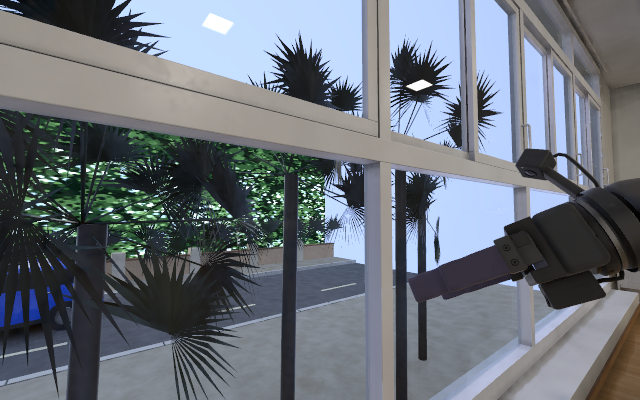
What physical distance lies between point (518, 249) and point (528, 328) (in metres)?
1.698

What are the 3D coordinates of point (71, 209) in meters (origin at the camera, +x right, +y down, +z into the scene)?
(-8.715, 0.333, 10.365)

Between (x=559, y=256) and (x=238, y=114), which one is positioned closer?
(x=559, y=256)

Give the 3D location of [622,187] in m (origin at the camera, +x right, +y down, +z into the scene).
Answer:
(0.242, -0.010, 0.236)

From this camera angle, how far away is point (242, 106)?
555 millimetres

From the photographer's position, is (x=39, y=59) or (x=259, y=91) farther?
(x=259, y=91)

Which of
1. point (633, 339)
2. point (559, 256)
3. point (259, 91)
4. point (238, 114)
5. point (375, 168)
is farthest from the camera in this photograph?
point (633, 339)

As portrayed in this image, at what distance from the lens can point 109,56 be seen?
0.434 meters

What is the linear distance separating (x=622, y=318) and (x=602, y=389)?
3.235ft

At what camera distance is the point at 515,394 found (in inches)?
48.68

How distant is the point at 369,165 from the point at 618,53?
139.95 inches

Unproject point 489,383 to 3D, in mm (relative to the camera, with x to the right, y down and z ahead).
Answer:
(670, 725, 1168)

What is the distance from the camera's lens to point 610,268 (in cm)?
22.3

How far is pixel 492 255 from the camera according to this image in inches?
8.64

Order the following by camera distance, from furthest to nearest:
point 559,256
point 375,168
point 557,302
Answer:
point 375,168 > point 557,302 > point 559,256

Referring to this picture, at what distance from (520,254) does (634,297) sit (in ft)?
12.367

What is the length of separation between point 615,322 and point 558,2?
2298 mm

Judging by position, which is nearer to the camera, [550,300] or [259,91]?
[550,300]

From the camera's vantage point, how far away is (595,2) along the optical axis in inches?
83.38

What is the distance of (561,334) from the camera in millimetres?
1812

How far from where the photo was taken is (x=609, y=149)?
11.212ft

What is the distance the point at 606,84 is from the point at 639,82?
0.333 m

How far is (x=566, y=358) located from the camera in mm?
1546
